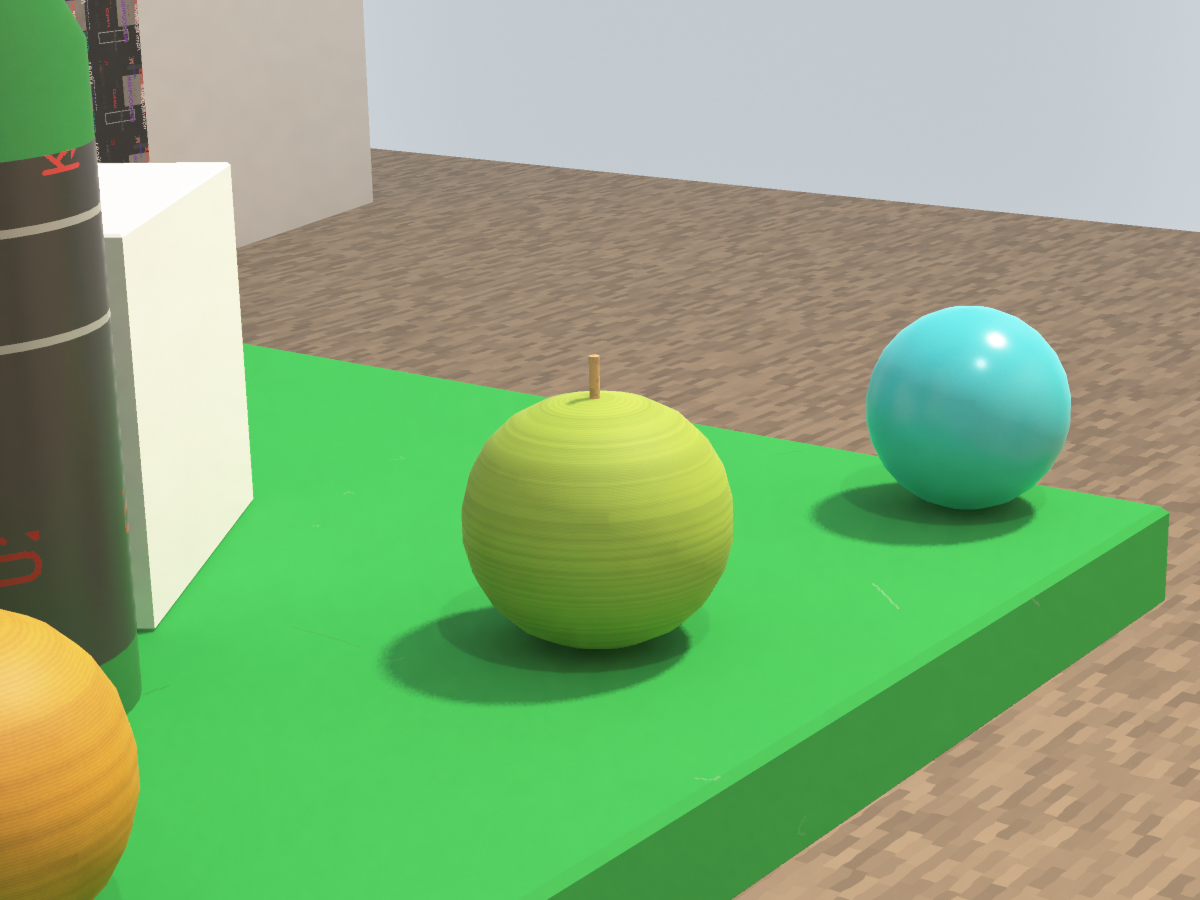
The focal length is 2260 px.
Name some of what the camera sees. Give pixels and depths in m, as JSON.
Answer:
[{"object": "ball", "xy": [968, 407], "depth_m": 0.605}]

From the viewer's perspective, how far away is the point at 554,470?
0.511 meters

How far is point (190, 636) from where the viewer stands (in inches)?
21.82

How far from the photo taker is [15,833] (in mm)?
373

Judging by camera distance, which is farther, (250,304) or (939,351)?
(250,304)

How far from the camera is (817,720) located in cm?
49.7

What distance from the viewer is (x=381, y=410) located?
753mm

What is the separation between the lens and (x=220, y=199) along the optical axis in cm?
62.1

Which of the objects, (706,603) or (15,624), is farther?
(706,603)

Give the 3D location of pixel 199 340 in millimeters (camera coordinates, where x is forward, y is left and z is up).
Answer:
(599, 106, 29)

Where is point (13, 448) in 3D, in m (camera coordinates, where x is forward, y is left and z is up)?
(0.470, 0.122, 0.000)

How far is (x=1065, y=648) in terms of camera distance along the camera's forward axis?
1.947 ft

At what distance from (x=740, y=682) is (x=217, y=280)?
19.6 cm

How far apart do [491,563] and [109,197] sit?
0.147 meters

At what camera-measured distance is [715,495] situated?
52.3 centimetres

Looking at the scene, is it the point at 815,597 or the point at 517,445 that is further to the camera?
the point at 815,597

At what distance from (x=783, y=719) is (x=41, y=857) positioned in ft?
0.588

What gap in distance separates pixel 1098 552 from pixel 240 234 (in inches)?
180.60
